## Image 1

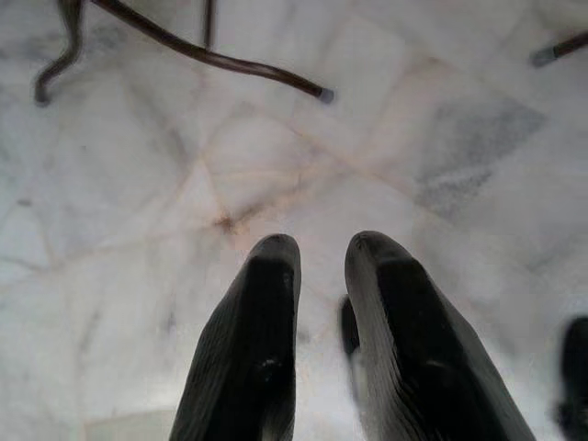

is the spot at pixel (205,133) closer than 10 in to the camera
nope

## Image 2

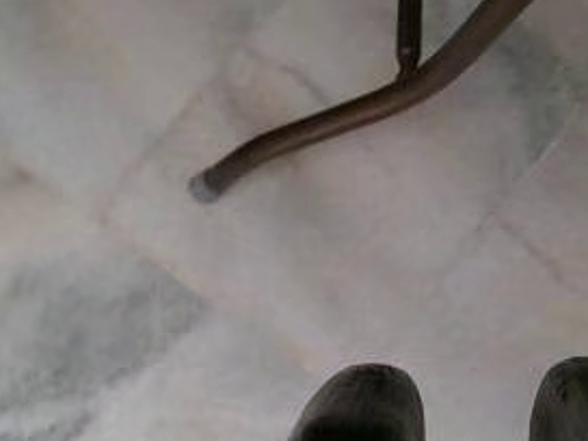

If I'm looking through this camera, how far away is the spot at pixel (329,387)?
Close to 3.7 in.

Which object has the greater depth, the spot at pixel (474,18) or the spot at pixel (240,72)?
the spot at pixel (240,72)

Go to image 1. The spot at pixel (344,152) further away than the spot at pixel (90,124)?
nope

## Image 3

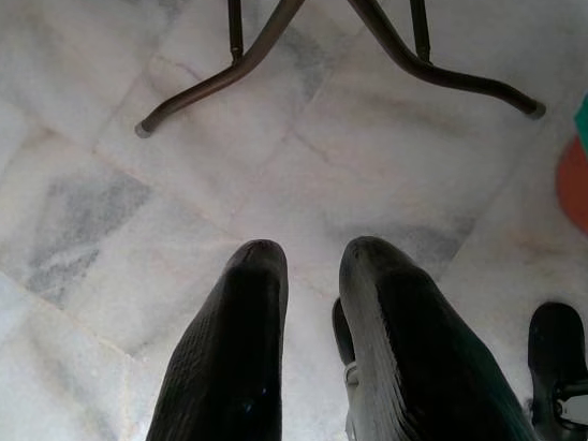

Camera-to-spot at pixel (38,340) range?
About 26.1 in.

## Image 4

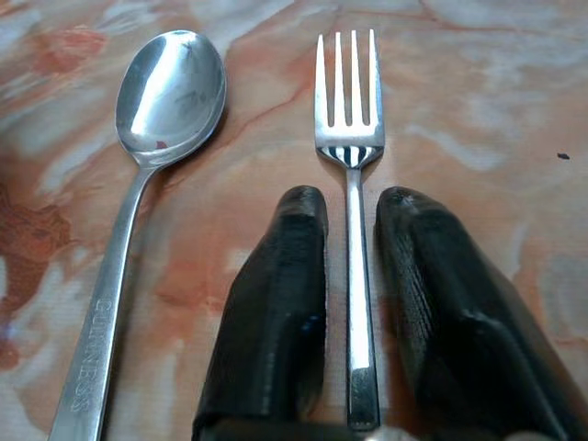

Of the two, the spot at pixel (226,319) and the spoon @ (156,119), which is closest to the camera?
It's the spot at pixel (226,319).

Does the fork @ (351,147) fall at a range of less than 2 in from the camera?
nope

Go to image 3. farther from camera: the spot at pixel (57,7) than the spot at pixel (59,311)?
yep

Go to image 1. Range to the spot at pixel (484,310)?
Roughly 23.5 in.

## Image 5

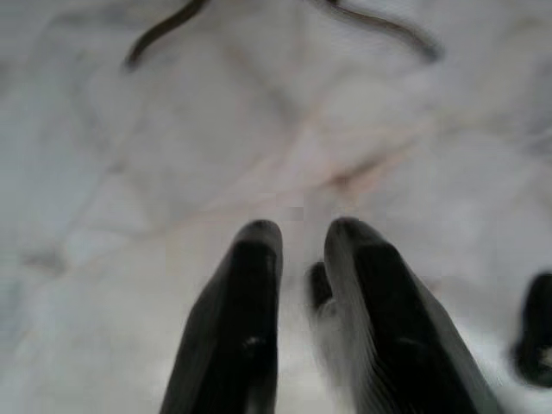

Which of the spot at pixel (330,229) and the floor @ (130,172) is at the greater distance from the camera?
The floor @ (130,172) is deeper.

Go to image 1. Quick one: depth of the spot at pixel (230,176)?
I'd estimate 27.3 in.

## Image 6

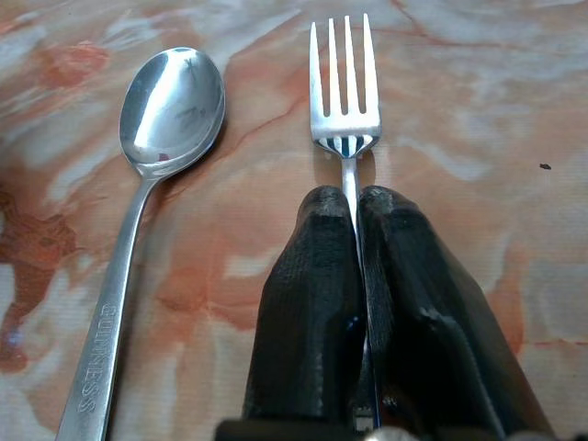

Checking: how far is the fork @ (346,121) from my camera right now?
Its depth is about 5.2 in.

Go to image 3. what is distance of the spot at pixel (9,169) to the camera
That's 28.1 in.

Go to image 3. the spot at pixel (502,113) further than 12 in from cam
yep

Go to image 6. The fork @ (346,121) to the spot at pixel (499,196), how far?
Around 2.2 in.

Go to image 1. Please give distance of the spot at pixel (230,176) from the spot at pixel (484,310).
Around 19.2 in.

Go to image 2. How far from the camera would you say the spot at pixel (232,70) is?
It's 31.2 in away.

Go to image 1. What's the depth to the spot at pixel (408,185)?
25.3 in or so.

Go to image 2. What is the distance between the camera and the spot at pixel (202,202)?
Maybe 29.5 in.

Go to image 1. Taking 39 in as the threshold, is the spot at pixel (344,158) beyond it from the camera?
nope

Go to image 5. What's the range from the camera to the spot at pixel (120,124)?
29.1 in or so.

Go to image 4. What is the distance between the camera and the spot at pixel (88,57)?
Roughly 6.7 in.

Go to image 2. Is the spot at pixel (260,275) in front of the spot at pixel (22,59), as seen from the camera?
yep

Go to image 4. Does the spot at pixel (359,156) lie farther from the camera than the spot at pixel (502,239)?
yep

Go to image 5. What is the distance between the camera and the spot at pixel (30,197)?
The depth is 29.1 in.

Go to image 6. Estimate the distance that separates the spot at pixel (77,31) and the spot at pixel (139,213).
6.1 in or so.

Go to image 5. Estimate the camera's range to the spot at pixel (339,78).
It's 28.1 in away.

